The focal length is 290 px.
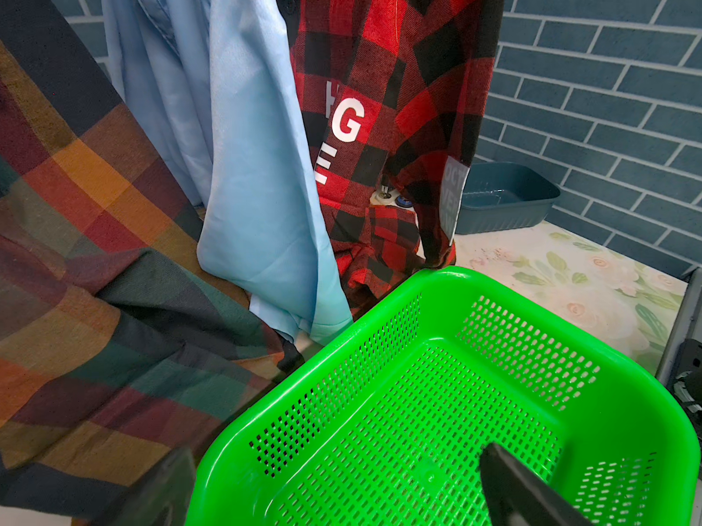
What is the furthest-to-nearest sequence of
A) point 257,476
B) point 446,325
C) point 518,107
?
point 518,107
point 446,325
point 257,476

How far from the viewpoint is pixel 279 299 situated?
308mm

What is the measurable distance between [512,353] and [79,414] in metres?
0.427

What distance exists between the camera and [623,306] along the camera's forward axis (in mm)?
496

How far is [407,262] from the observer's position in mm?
427

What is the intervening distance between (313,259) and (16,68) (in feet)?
0.789

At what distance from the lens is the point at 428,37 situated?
0.863 ft

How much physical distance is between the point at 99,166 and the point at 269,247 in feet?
0.514

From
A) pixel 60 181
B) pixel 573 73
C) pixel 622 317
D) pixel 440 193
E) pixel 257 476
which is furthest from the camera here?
pixel 573 73

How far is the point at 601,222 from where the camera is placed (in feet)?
2.133

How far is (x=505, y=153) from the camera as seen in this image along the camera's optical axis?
72.7 centimetres

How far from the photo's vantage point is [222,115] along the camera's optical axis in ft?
0.635

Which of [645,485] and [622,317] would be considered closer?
[645,485]

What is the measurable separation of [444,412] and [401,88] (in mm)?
330

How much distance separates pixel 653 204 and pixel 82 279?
2.766 feet

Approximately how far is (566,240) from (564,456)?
431mm

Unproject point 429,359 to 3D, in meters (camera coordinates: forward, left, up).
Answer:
(0.393, -0.104, -0.122)

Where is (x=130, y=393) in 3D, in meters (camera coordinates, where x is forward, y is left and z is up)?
(0.222, 0.177, -0.098)

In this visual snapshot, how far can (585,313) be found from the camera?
477 millimetres

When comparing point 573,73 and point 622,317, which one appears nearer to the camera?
point 622,317

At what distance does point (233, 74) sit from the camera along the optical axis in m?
0.180

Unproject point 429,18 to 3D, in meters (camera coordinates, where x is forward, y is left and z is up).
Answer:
(0.255, -0.063, 0.186)

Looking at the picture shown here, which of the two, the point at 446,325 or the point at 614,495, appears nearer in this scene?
the point at 614,495
